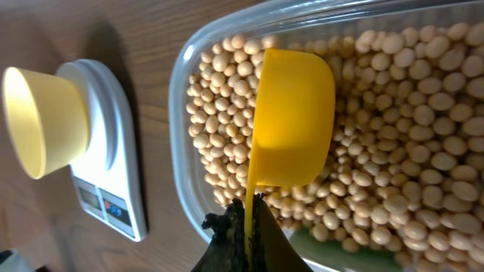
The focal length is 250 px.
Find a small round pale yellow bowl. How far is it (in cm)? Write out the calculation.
Location: (44, 106)
Endpoints: (34, 71), (59, 168)
Apparent size = √((59 - 34)² + (168 - 71)²) = 100 px
Actual size ≈ 10.0 cm
Depth = focal length · actual size / apparent size = 250 · 10.0 / 100 = 25.0 cm
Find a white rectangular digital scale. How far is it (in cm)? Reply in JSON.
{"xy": [104, 167], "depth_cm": 27.8}
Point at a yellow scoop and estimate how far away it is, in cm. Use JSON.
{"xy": [295, 114], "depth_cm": 9.7}
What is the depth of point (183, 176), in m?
0.245
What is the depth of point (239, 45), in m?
0.130
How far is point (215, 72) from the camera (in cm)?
13.8
